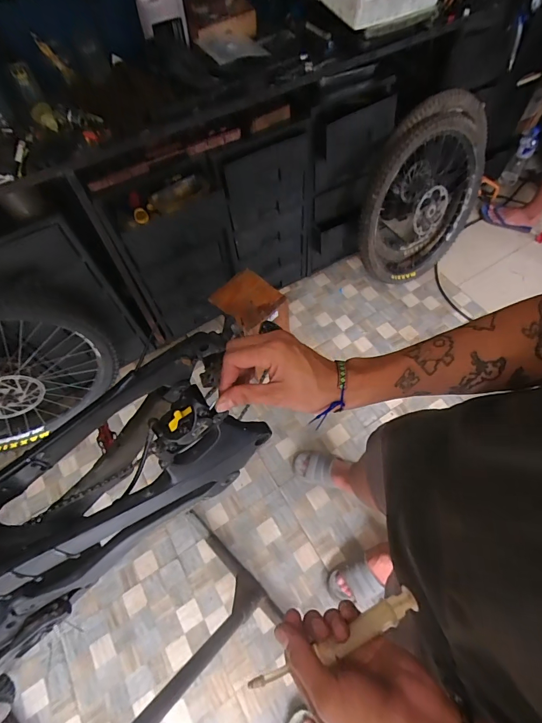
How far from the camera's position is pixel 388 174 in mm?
1300

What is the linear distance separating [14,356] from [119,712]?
3.621ft

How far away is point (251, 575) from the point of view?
125.7 centimetres

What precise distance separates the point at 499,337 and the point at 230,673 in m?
1.31

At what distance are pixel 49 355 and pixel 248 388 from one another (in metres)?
1.21

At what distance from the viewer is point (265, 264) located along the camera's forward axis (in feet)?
5.30

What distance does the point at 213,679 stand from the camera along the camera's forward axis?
1158 millimetres

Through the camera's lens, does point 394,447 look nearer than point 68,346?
Yes

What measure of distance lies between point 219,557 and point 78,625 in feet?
1.57

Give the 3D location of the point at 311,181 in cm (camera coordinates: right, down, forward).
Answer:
(15.2, -66.9, 131.1)

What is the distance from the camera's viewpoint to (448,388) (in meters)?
0.37

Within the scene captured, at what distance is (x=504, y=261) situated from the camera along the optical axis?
1809 millimetres

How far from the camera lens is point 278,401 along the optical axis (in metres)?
0.36

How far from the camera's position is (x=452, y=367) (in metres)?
0.36

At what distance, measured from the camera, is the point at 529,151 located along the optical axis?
6.419ft

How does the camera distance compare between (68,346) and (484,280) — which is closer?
(68,346)

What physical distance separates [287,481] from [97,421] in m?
1.02

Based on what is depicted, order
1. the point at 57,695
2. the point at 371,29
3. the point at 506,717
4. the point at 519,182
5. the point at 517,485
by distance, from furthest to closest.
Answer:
the point at 519,182 → the point at 57,695 → the point at 371,29 → the point at 506,717 → the point at 517,485

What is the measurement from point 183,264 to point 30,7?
2.468 ft

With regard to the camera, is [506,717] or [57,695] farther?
[57,695]

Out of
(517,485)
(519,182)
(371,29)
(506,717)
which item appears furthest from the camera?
(519,182)

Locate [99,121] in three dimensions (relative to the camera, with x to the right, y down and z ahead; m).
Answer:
(-0.447, -0.626, 0.926)

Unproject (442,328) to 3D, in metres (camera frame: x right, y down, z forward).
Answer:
(0.767, -0.154, 1.604)
